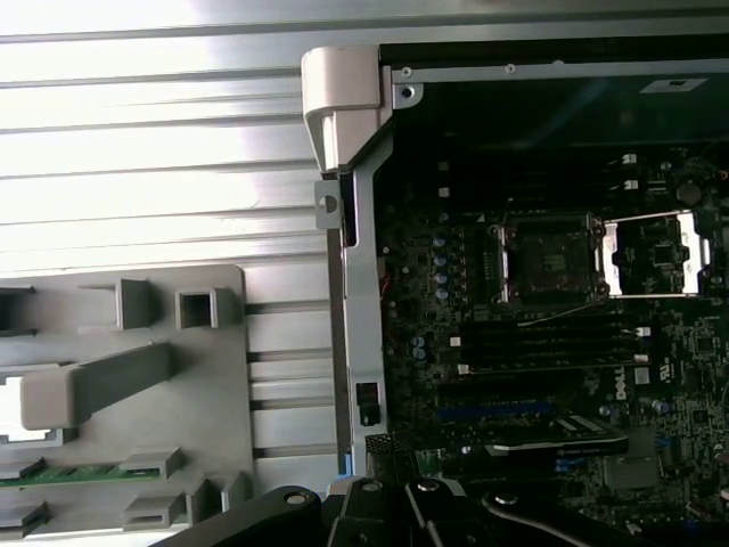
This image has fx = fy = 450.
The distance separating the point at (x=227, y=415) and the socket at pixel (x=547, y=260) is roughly 28.7 centimetres.
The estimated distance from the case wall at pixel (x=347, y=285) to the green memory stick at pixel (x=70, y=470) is 30.3 centimetres.
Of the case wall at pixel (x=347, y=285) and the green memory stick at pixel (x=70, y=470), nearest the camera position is the case wall.
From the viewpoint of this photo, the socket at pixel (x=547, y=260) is 35.9 centimetres away.
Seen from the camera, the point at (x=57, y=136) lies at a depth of 37.7 centimetres.
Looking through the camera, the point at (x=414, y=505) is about 10.5 centimetres away.
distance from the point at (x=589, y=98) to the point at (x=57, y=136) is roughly 40.7 centimetres
